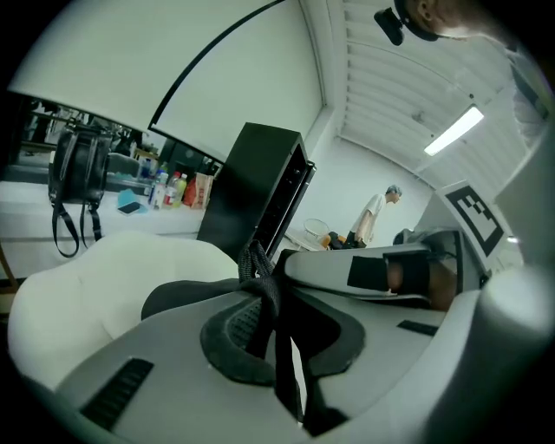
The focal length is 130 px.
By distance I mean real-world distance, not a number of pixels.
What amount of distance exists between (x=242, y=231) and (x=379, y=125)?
2.958m

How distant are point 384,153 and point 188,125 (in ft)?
10.783

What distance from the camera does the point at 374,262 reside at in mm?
71

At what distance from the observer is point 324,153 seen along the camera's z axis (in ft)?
7.856

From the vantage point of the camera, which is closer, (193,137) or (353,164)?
(193,137)

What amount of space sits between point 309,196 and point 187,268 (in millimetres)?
2672

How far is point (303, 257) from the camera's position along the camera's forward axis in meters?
0.095

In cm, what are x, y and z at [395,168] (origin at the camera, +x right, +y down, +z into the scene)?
(247.1, -111.5, 215.6)

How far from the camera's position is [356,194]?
2438 millimetres

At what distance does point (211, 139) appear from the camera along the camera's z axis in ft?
2.378

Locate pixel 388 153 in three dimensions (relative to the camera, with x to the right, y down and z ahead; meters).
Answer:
(2.321, -1.437, 2.115)

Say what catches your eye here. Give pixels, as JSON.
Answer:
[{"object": "backpack strap", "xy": [260, 279]}]

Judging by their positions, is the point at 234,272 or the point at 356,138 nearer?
the point at 234,272

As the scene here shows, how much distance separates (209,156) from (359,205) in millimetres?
2676

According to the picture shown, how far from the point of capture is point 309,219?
2.710m

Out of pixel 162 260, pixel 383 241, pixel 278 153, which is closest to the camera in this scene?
pixel 162 260

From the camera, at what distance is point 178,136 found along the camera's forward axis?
0.543m

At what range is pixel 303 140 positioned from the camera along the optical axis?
1.830m
